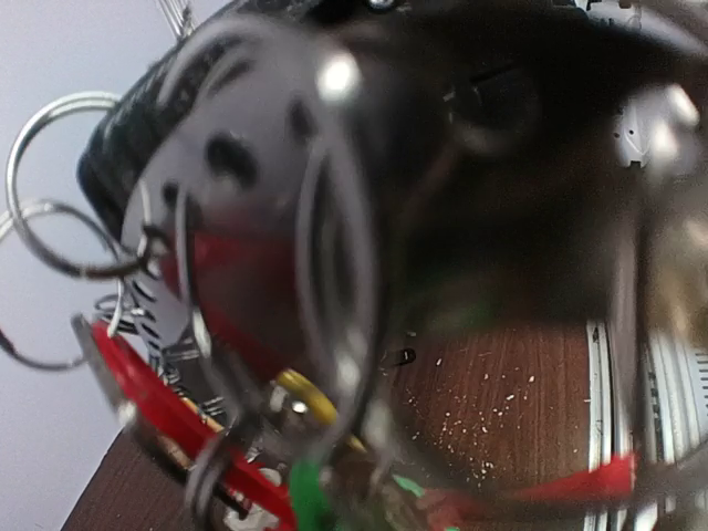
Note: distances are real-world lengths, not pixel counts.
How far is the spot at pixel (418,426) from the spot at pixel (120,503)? 46.5 cm.
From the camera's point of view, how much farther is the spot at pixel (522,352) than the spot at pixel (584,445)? 11.5 cm.
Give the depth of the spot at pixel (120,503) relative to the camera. 40.6 cm.
